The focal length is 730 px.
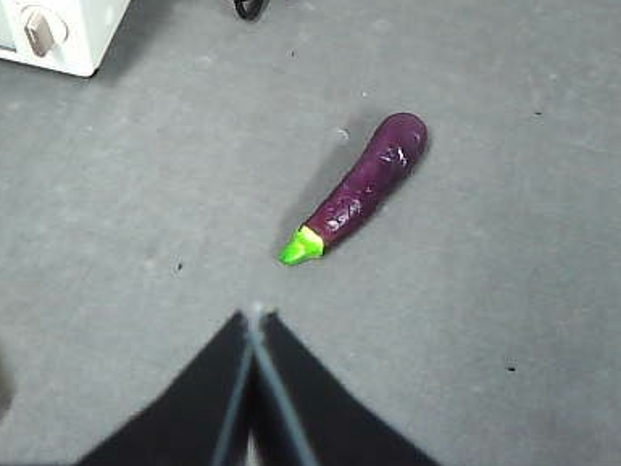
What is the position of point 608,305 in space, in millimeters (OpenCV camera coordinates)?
(222, 53, 567)

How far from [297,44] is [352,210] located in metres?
0.201

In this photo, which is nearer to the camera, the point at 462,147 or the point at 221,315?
the point at 221,315

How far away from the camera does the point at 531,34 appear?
2.313ft

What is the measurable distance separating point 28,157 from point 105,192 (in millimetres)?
72

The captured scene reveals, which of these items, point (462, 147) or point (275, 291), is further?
point (462, 147)

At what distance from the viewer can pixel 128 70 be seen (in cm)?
62.4

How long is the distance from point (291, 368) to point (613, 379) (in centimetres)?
48.9

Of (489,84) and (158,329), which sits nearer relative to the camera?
(158,329)

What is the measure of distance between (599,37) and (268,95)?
0.331 metres

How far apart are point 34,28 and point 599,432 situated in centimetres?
49.1

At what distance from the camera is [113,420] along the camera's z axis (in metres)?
0.476

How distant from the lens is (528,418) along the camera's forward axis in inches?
20.28

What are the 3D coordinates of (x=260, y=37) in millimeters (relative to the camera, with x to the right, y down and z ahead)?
(-46, -181, 663)

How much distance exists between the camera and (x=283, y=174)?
589 millimetres

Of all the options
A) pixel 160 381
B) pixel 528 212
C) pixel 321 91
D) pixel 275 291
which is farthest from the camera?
pixel 321 91

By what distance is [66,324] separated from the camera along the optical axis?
0.503m

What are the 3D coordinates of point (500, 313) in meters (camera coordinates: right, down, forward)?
(0.139, 0.059, 0.552)

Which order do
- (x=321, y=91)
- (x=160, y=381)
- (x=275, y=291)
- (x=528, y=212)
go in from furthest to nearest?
(x=321, y=91), (x=528, y=212), (x=275, y=291), (x=160, y=381)

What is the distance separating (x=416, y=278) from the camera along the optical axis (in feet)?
1.829

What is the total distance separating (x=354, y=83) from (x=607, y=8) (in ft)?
0.929

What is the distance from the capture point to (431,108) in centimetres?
64.3

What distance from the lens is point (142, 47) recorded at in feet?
2.098
